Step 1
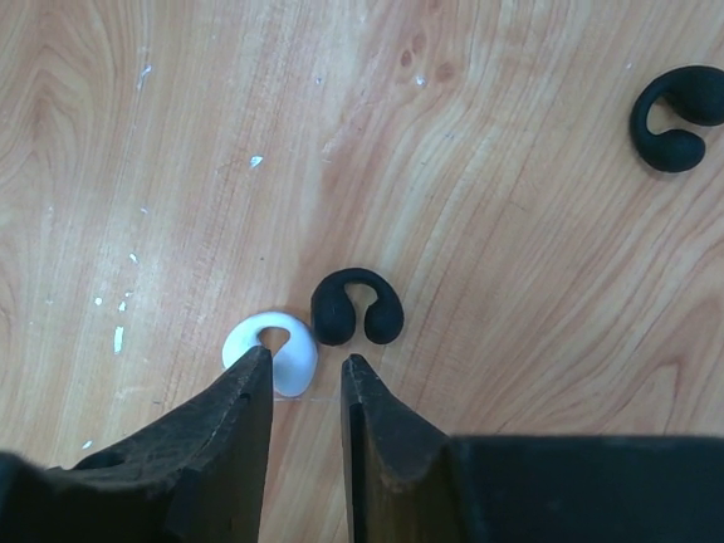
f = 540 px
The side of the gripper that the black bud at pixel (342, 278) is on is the right.
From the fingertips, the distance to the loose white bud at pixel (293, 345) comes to 1.5 centimeters.
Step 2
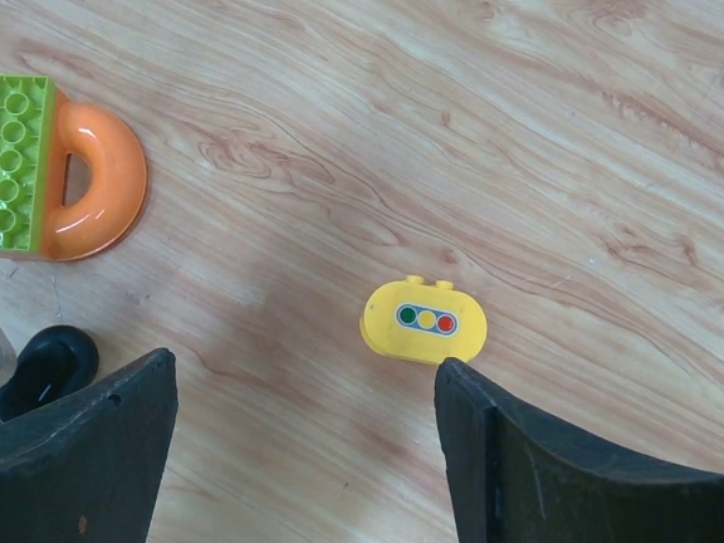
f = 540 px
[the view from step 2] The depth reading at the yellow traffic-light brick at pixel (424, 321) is 27.5 centimeters.
